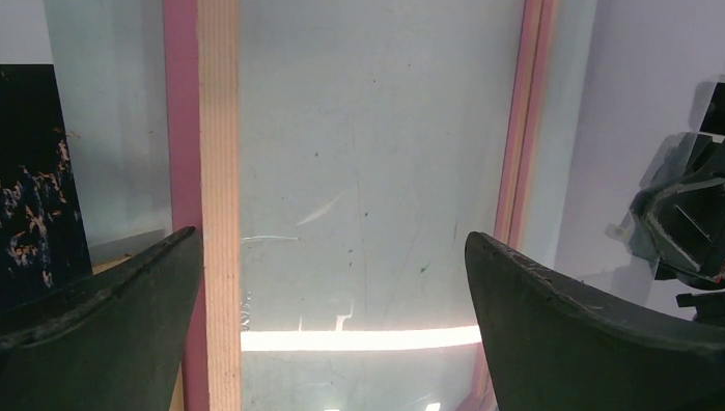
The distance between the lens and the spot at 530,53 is 37.3 cm.
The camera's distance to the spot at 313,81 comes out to 19.8 cm.
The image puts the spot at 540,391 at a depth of 9.7 cm.
